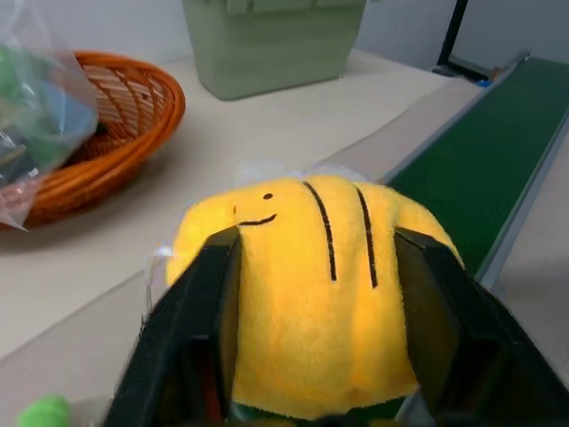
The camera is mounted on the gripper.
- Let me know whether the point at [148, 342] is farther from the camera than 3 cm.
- Yes
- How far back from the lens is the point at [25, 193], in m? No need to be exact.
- 0.23 m
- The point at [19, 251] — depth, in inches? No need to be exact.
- 10 in
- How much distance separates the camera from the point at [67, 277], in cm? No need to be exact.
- 24 cm
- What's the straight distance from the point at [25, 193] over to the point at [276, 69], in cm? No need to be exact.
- 36 cm
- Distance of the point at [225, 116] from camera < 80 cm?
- Yes
